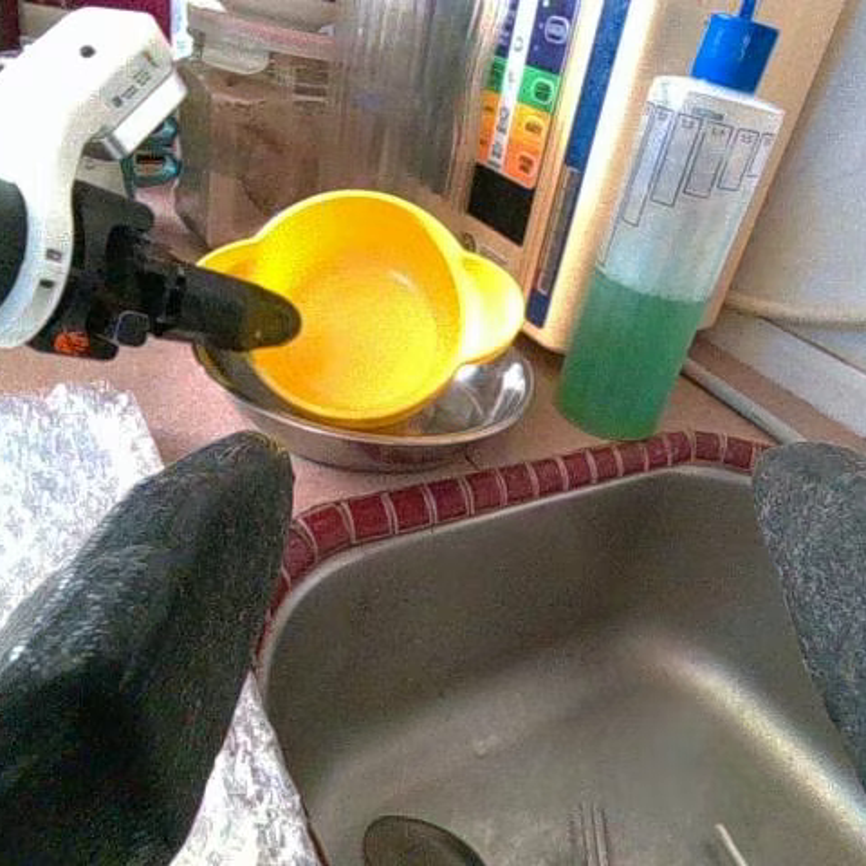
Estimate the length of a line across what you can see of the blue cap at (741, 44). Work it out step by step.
Real size ~ 2.8 cm
Edge pixels: (707, 32), (769, 54)
Size in pixels = sqrt((769 - 707)**2 + (54 - 32)**2) = 66 px
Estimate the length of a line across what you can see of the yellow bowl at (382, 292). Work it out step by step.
Real size ~ 10.5 cm
Edge pixels: (255, 366), (461, 247)
Size in pixels = sqrt((461 - 255)**2 + (366 - 247)**2) = 238 px
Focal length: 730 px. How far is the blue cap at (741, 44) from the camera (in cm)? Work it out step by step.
Distance from the camera = focal length * real size / size in pixels = 730 * 2.8 / 66 = 31.0 cm
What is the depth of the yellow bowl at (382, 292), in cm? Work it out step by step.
Distance from the camera = focal length * real size / size in pixels = 730 * 10.5 / 238 = 32.2 cm
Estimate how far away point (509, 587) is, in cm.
36.9
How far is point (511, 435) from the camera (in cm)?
36.9
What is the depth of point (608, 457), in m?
0.38
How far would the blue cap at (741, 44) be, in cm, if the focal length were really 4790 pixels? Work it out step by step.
Distance from the camera = focal length * real size / size in pixels = 4790 * 2.8 / 66 = 203.2 cm
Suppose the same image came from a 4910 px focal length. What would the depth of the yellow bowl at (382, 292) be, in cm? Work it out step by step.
Distance from the camera = focal length * real size / size in pixels = 4910 * 10.5 / 238 = 216.6 cm
